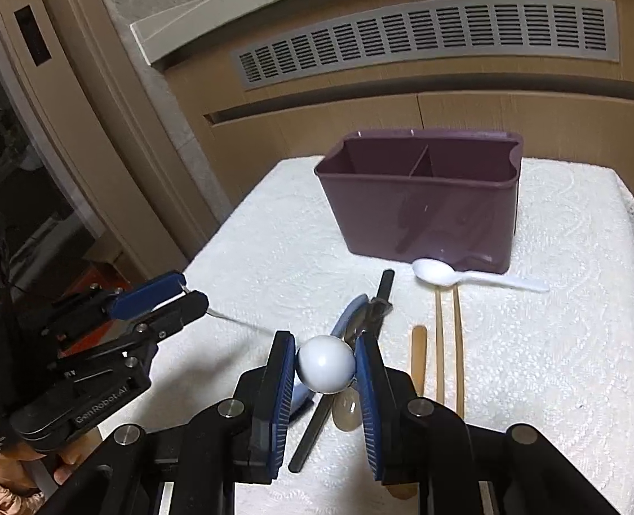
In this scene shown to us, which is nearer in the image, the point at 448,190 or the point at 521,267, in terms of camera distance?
the point at 448,190

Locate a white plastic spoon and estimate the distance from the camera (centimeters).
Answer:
(440, 272), 30.8 centimeters

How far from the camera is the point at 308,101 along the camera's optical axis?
21.11 inches

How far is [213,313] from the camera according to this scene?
385 mm

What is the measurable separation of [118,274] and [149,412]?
49.00 inches

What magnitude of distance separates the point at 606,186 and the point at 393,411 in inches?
17.05

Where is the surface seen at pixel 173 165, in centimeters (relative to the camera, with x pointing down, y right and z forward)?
(-19.4, -30.7, 67.8)

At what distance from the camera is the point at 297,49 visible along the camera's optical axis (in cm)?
46.0

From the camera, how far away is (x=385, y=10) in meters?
0.360

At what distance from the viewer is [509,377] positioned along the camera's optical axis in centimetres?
22.3

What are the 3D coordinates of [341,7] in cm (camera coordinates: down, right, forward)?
(-34.0, 3.1, 38.2)

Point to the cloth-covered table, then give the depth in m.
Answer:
(553, 347), 0.222 m

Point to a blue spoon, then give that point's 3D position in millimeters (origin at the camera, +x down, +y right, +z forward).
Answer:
(347, 316), at (55, 28, 318)

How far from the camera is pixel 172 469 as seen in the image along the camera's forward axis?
0.061 m

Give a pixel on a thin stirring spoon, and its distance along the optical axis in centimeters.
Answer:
(326, 363), 11.1 centimeters

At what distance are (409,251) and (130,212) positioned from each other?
0.634 meters

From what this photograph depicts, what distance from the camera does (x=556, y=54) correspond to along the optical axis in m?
0.289

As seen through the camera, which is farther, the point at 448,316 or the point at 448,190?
the point at 448,316

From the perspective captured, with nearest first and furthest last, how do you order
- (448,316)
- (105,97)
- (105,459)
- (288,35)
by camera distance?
(105,459)
(448,316)
(288,35)
(105,97)

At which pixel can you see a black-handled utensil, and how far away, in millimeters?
(386,285), 331 millimeters

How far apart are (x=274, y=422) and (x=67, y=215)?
131.2 cm

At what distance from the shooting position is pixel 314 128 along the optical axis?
0.561 meters
